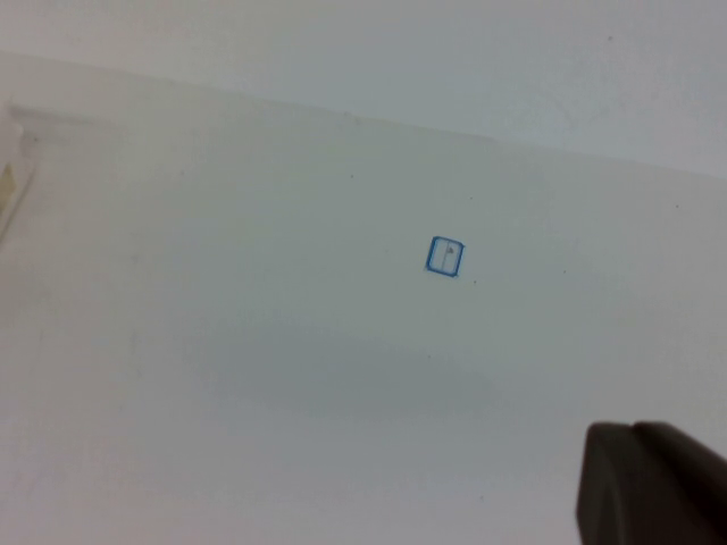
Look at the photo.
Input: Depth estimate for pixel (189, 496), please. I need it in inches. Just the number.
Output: 15.3
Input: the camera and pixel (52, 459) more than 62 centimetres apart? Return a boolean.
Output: false
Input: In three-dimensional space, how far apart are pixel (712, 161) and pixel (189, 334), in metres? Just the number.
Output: 0.470
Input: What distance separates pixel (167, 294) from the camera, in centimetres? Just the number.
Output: 46.7
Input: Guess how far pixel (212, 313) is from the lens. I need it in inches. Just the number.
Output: 18.2
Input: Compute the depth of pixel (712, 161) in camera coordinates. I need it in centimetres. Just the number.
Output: 60.6
